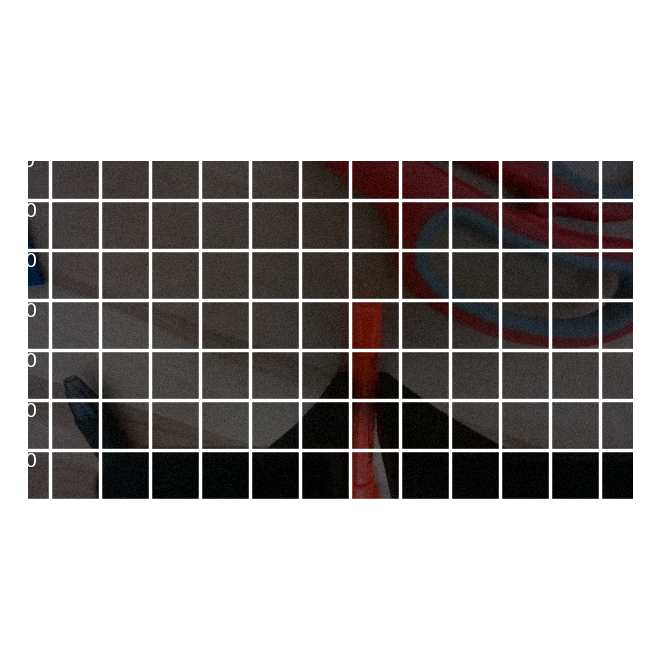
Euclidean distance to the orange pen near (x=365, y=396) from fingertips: 1.3 centimeters
